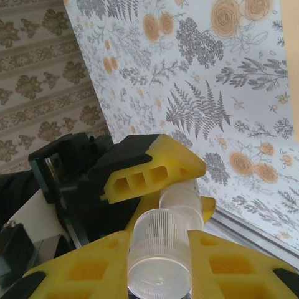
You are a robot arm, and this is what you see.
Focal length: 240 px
Input: how far away is the surface at column 38, row 101 from the camera in this shot
[centimetres] A rough figure will do.
Output: 71cm
Input: Please tell me the depth of the surface at column 87, row 269 as seen from the camera. [centimetres] A rough figure will do.
Output: 7cm
Input: The surface at column 253, row 177 from the surface at column 128, row 123, distance? [centimetres] A rough figure will do.
Output: 36cm
Input: Looking at this photo, what's the depth of the surface at column 128, row 123? [centimetres] A rough figure will do.
Output: 62cm
Input: Depth-wise, which is further back, the surface at column 167, row 95 or the surface at column 253, row 177?
Output: The surface at column 167, row 95
